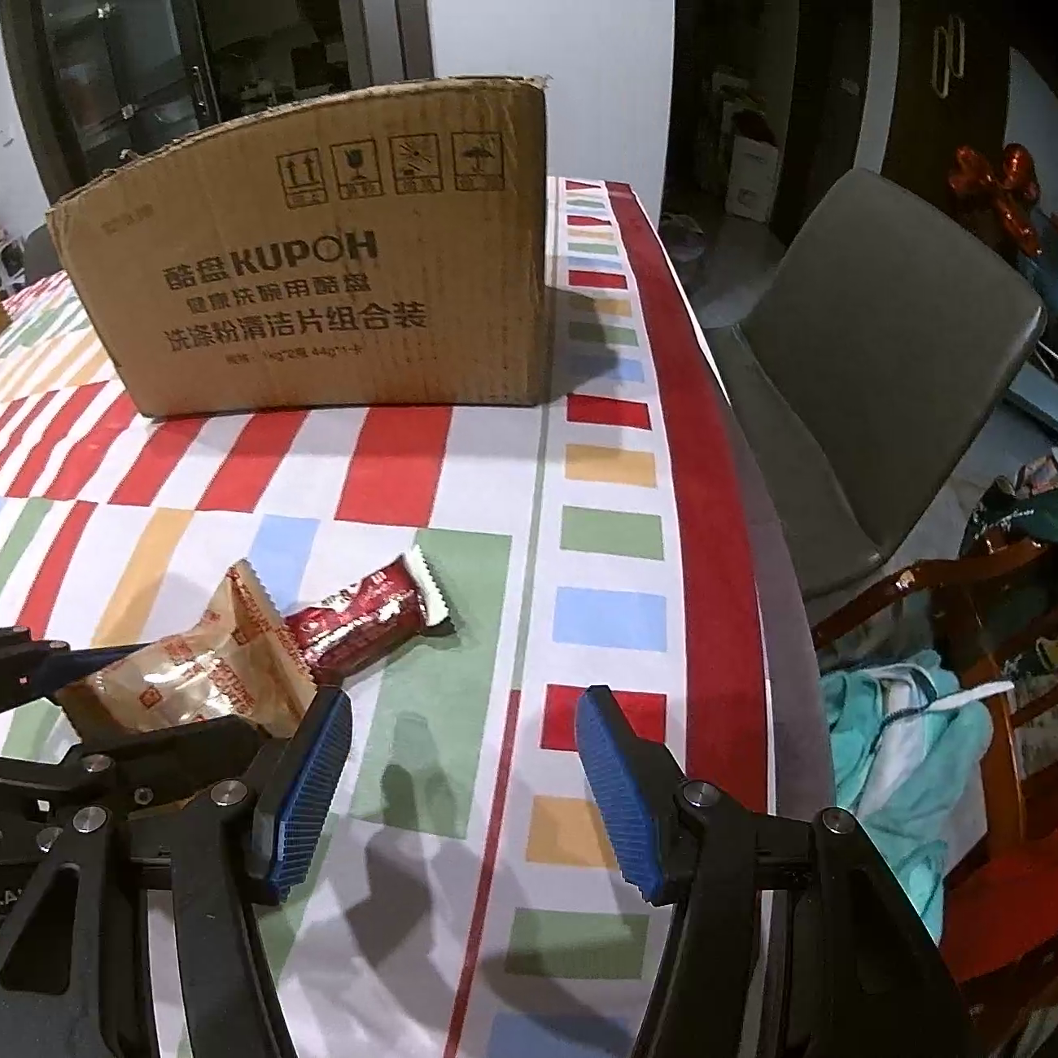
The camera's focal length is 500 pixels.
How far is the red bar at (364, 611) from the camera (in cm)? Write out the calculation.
Real size ≈ 2.6 cm
Edge pixels: (350, 585), (388, 654)
Apparent size = √((388 - 350)² + (654 - 585)²) = 79 px
Distance = focal length × real size / apparent size = 500 × 2.6 / 79 = 16.5 cm
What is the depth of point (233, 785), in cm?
7.6
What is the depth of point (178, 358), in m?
0.21
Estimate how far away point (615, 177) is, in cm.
99.2
